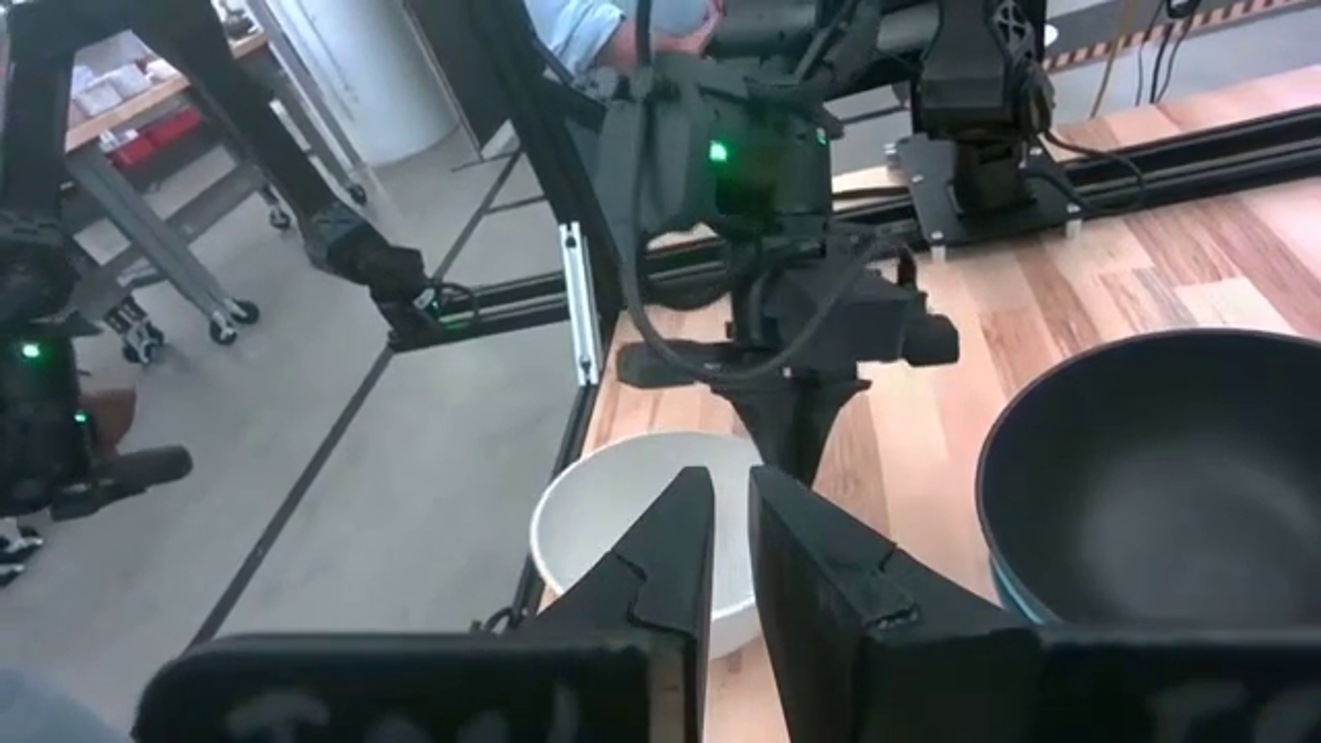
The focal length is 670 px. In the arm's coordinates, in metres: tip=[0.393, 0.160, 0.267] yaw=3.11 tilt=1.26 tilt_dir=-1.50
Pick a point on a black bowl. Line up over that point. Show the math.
Black bowl: at (1148, 471)
Spot straight below the gripper: below the image
Gap right in the image ≈ 0.160 m
Gap up in the image ≈ 0.133 m
Image right, in the arm's axes = (cos(yaw), sin(yaw)) = (cos(3.11), sin(3.11)) = (-1.000, 0.032)
Image up, in the arm's axes = (-sin(yaw), cos(yaw)) = (-0.032, -1.000)
Move = gap right * image right + gap up * image up = 0.160 * (-1.000, 0.032) + 0.133 * (-0.032, -1.000) = (-0.164, -0.128) m
Target = tip + move = (0.393, 0.160) + (-0.164, -0.128) = (0.229, 0.032) m
Length of the move = sqrt((-0.164)^2 + (-0.128)^2) = 0.208 m
Lined up before the move (within 0.02 m)? 0.208 >= 0.02, so no
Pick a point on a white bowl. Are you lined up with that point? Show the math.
White bowl: at (603, 492)
Spot straight below the gripper: below the image
Gap right in the image ≈ -0.117 m
Gap up in the image ≈ 0.210 m
Image right, in the arm's axes = (cos(yaw), sin(yaw)) = (cos(3.11), sin(3.11)) = (-1.000, 0.032)
Image up, in the arm's axes = (-sin(yaw), cos(yaw)) = (-0.032, -1.000)
Move = gap right * image right + gap up * image up = -0.117 * (-1.000, 0.032) + 0.210 * (-0.032, -1.000) = (0.110, -0.214) m
Target = tip + move = (0.393, 0.160) + (0.110, -0.214) = (0.503, -0.054) m
Length of the move = sqrt(0.110^2 + (-0.214)^2) = 0.241 m
Lined up (within 0.02 m)? 0.241 >= 0.02, so no
